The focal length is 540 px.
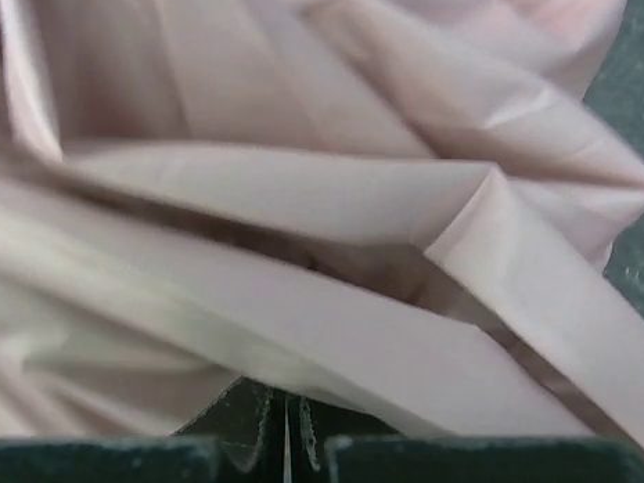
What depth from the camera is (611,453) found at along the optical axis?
0.03 meters

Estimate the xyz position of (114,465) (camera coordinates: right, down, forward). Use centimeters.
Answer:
(-1.3, 1.4, 3.2)

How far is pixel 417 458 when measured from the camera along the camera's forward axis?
0.109ft

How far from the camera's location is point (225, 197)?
98mm

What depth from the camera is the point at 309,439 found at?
75 mm

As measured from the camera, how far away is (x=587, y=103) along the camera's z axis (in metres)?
0.46

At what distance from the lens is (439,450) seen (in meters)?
0.03

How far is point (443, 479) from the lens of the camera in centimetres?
3.2

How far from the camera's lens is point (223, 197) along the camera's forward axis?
3.87 inches

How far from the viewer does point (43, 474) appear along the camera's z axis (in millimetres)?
31
